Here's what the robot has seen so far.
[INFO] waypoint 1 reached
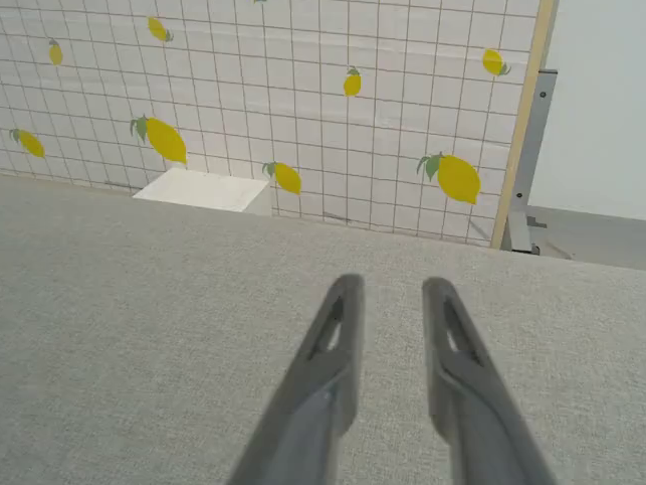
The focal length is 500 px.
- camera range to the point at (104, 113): 1.05 m
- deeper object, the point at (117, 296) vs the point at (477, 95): the point at (477, 95)
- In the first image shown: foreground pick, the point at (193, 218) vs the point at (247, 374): the point at (247, 374)
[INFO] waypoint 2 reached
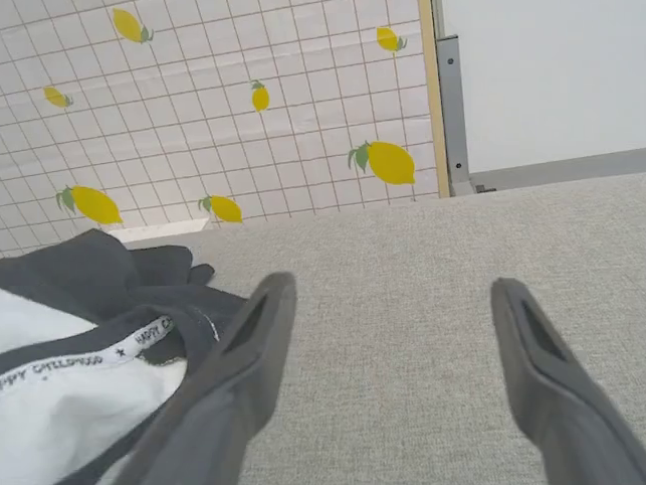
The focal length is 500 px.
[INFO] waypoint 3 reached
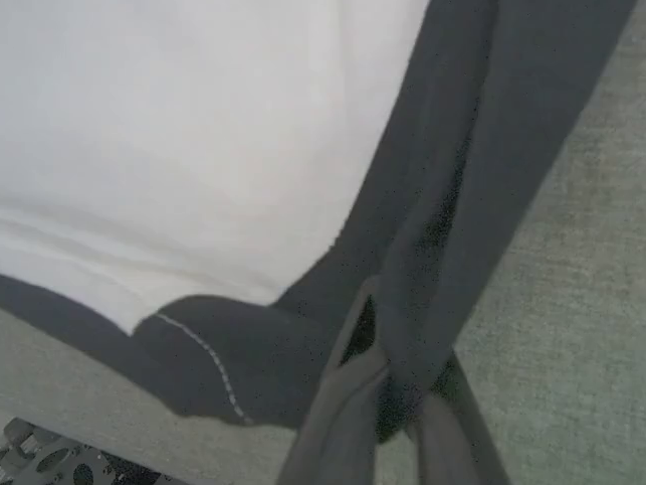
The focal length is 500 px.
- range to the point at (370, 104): 0.12 m
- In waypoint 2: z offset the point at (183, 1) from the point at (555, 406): 0.73 m
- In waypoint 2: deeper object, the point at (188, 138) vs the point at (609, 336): the point at (188, 138)
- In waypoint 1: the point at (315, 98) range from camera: 0.89 m
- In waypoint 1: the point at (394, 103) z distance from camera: 0.85 m
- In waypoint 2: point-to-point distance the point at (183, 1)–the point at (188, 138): 0.23 m
